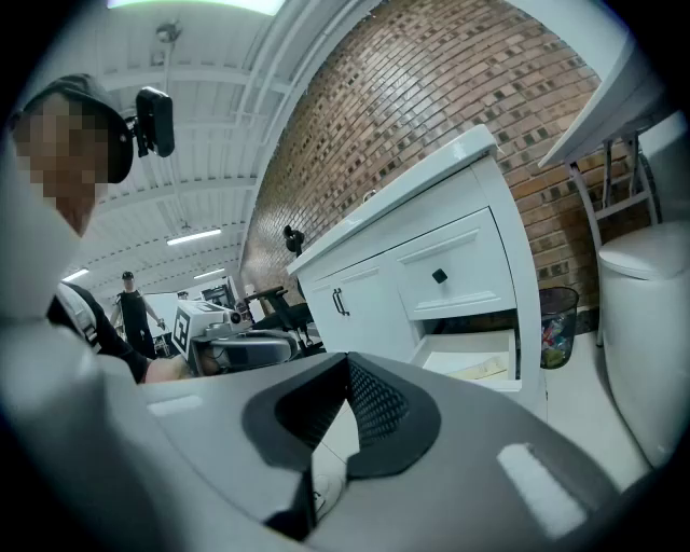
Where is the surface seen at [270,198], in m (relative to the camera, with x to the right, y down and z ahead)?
(-1.080, -1.067, 2.067)

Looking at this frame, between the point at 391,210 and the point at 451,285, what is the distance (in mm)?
247

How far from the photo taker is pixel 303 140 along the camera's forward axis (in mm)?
1260

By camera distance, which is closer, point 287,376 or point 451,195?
point 287,376

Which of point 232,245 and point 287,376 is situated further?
point 232,245

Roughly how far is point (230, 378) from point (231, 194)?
145.87 inches

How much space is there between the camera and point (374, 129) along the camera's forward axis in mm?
788

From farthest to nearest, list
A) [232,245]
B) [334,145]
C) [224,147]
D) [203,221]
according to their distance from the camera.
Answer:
[232,245]
[203,221]
[224,147]
[334,145]

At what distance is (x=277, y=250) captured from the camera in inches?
89.95

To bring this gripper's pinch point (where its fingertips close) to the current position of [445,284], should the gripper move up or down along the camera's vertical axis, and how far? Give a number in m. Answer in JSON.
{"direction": "up", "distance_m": 0.029}

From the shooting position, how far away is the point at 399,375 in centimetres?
6.9

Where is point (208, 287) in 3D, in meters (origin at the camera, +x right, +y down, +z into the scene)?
(-3.700, 0.353, 3.613)

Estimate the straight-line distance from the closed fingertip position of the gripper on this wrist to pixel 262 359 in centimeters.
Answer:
10.7

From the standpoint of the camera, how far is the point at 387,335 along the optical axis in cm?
55.2

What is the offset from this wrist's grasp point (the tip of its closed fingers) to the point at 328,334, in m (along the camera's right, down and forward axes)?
(-0.094, 0.286, 0.770)

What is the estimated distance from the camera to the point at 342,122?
0.918 meters

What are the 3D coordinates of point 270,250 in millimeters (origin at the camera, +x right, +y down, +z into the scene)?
(-1251, -386, 2516)

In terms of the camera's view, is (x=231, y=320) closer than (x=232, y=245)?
Yes

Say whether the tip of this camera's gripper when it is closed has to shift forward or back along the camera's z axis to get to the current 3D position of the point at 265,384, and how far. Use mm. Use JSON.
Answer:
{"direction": "back", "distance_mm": 50}

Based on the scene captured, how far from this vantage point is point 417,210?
36.7cm

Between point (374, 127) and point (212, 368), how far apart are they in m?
1.233

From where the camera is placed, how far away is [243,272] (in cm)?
407.4

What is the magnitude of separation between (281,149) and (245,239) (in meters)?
2.906

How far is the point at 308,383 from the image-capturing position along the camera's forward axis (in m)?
0.064

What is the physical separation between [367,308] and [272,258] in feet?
7.736

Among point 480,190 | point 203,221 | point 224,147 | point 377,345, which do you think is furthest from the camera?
point 203,221

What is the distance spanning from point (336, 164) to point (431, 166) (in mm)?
1022
